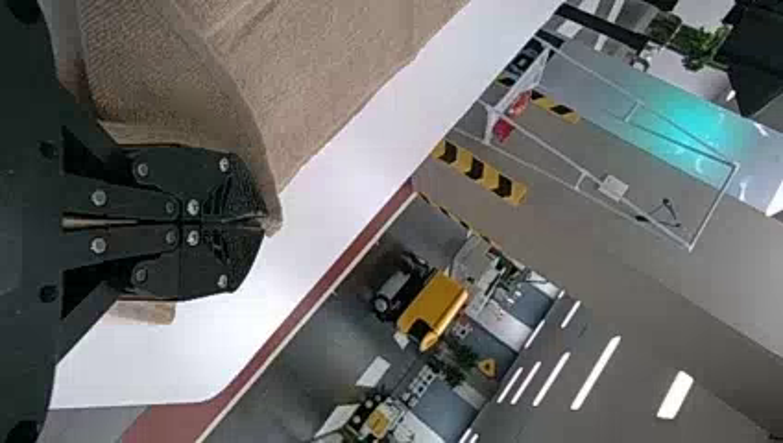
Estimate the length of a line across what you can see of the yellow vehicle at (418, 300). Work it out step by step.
Physical size ≈ 70.9 cm
Edges: (399, 329), (439, 271)
Size in the image = √((439 − 399)² + (329 − 271)²) = 70 px
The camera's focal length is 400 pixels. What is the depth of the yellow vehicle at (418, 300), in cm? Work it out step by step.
Depth = focal length × physical size / size in the image = 400 × 70.9 / 70 = 405.1 cm
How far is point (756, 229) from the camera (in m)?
2.019
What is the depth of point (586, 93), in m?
2.399
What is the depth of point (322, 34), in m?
0.335
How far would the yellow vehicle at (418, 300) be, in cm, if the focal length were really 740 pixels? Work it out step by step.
Depth = focal length × physical size / size in the image = 740 × 70.9 / 70 = 749.5 cm
